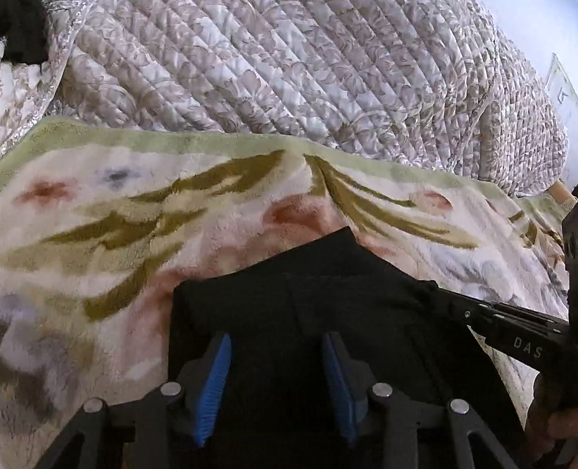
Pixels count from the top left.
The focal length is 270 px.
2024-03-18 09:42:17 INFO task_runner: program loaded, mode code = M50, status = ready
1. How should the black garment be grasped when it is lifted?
Gently, by a fold of the fabric
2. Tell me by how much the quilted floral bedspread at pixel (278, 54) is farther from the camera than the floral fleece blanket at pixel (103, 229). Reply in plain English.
Estimated 17.6 cm.
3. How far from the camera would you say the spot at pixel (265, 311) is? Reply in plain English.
13.8 cm or so.
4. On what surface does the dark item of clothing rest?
A soft, floral-patterned blanket
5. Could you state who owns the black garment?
The photo does not show who owns the black garment.
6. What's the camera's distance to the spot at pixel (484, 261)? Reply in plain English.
The spot at pixel (484, 261) sits about 27.9 cm away.
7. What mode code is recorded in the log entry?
The recorded mode code is M50.
